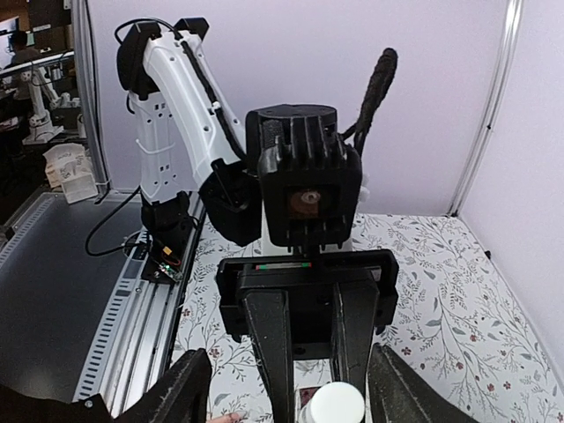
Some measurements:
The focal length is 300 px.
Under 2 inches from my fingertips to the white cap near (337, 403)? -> Yes
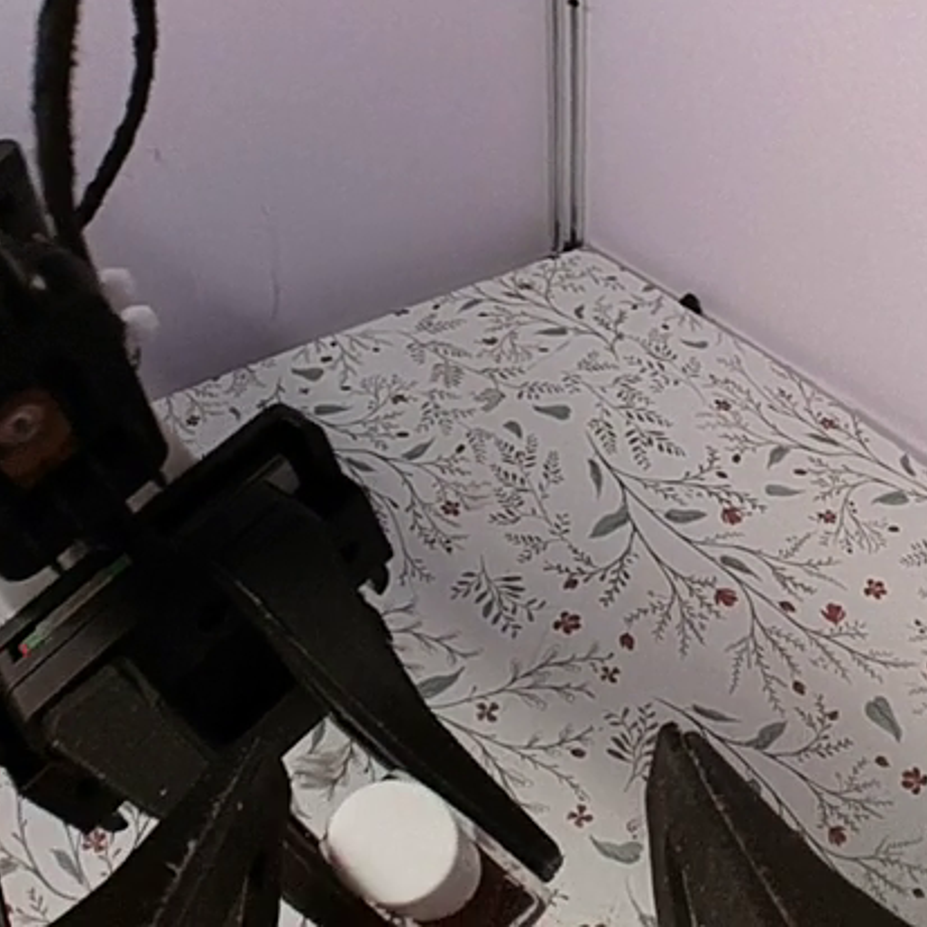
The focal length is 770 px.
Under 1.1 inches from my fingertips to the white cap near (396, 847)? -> Yes
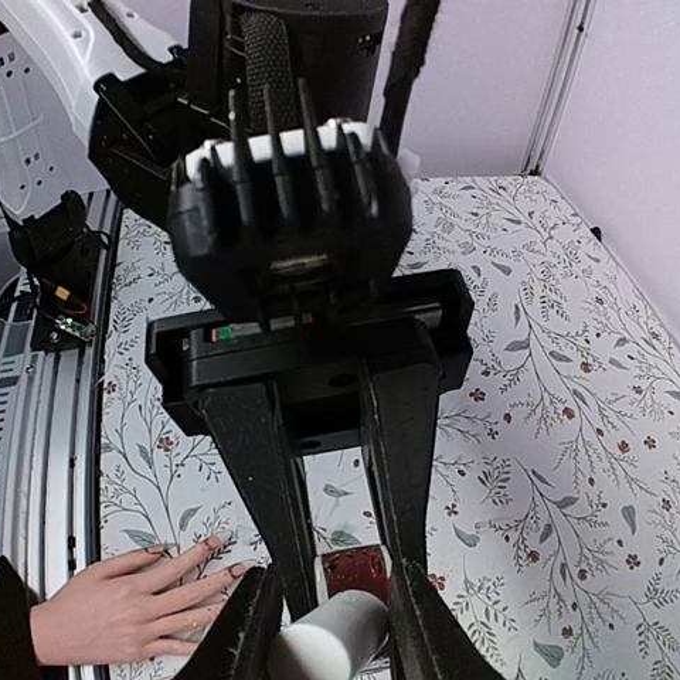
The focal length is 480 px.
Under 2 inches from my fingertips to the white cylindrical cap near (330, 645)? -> Yes
